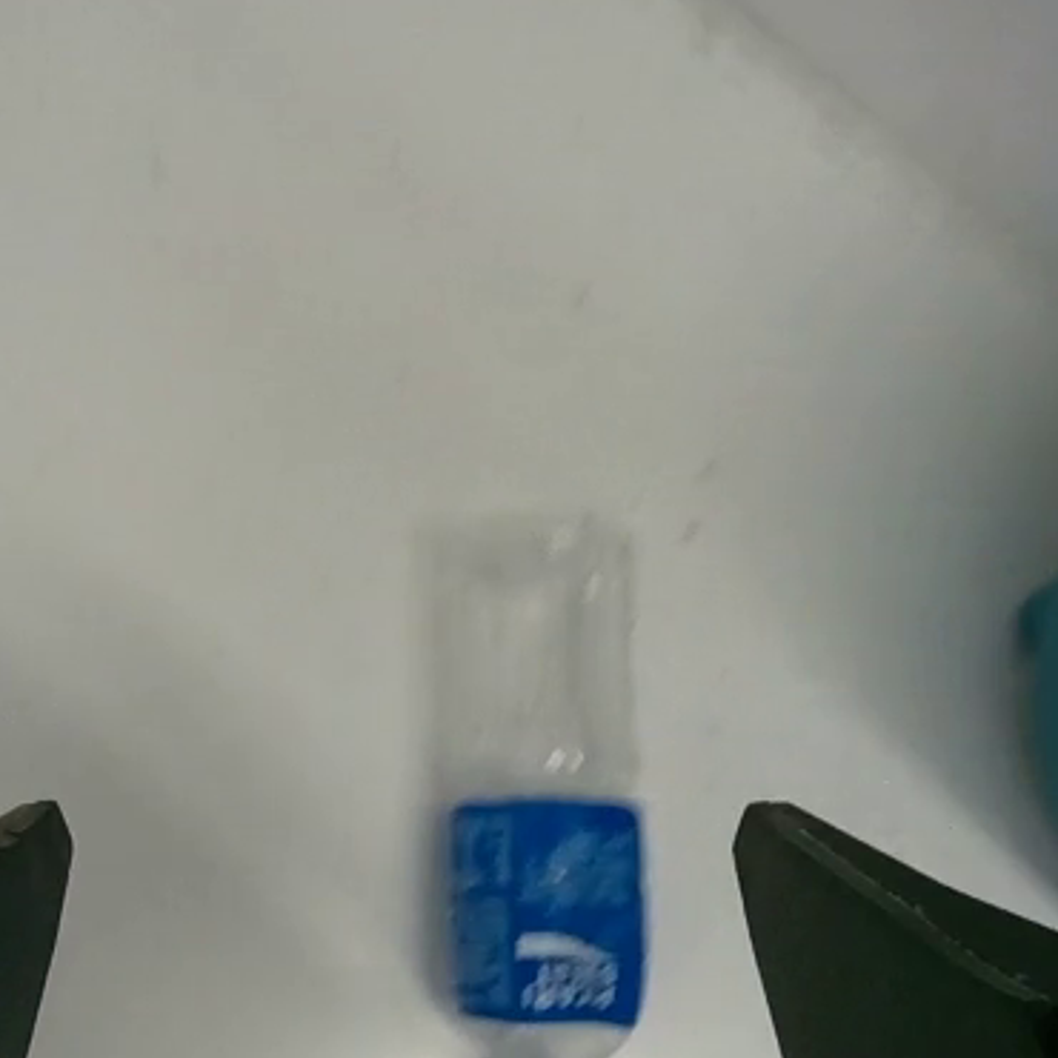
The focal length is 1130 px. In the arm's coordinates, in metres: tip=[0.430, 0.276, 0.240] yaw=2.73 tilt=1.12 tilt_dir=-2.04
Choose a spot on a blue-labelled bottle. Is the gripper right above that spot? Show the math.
Blue-labelled bottle: pixel (539, 819)
Spot straight below the gripper: (329, 917)
Gap right in the picture ≈ 0.062 m
Gap up in the picture ≈ 0.027 m
Picture right, in the arm's axes = (cos(yaw), sin(yaw)) = (cos(2.73), sin(2.73)) = (-0.916, 0.400)
Picture up, in the arm's axes = (-sin(yaw), cos(yaw)) = (-0.400, -0.916)
Move = gap right × picture right + gap up × picture up = 0.062 × (-0.916, 0.400) + 0.027 × (-0.400, -0.916) = (-0.068, 0.000) m
New position = tip + move = (0.430, 0.276) + (-0.068, 0.000) = (0.362, 0.276) m
Length of the move = √((-0.068)² + 0.000²) = 0.068 m
Lined up (within 0.02 m)? 0.068 ≥ 0.02, so no
